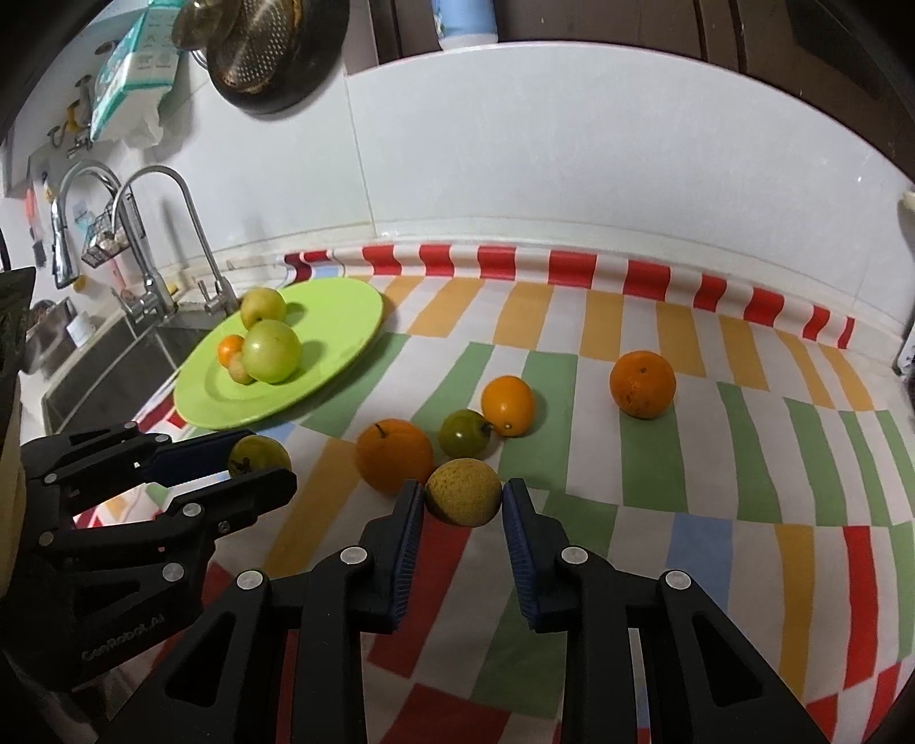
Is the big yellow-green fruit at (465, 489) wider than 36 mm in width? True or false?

false

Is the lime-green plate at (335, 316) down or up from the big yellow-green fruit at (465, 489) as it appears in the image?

up

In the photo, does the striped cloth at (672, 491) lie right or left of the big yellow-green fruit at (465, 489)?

right

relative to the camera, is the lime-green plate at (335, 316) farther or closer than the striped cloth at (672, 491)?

farther

